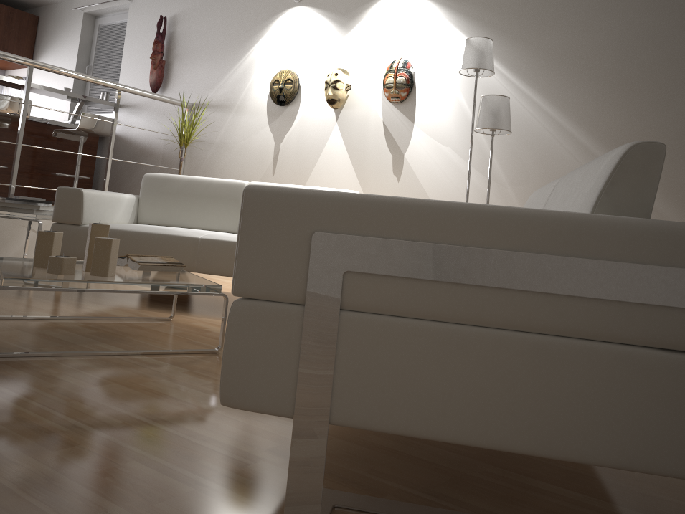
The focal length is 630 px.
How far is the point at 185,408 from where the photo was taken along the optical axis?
68.7 inches

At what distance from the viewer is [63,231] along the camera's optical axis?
3515 mm

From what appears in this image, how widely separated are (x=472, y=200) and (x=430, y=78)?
3.03 feet

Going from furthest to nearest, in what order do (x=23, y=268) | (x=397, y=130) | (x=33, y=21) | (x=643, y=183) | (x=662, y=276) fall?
(x=33, y=21) > (x=397, y=130) > (x=23, y=268) > (x=643, y=183) > (x=662, y=276)

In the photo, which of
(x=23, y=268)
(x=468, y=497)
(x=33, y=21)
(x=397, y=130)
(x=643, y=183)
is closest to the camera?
(x=643, y=183)

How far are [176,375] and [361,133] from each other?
2.94 m

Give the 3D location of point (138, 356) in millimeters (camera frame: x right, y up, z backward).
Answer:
(-706, -338, -2255)

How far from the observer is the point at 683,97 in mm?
3401

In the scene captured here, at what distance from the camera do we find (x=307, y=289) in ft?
3.63

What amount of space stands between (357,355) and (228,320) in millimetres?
237

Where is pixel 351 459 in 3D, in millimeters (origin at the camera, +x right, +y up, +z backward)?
(21, -448, -1499)

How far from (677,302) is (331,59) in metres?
4.17

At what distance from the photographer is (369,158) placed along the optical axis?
4580 millimetres

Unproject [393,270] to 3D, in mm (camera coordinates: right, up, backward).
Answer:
(86, -22, -1080)

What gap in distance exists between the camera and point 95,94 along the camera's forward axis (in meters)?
6.82

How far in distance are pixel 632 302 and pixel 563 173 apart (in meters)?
2.96

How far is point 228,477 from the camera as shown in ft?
4.40

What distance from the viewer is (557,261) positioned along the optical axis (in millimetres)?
1034

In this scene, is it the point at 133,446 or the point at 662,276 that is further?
the point at 133,446

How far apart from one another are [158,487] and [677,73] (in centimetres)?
342

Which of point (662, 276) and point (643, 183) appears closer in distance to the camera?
point (662, 276)

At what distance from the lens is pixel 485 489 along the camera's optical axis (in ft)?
4.62

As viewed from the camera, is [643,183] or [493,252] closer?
[493,252]
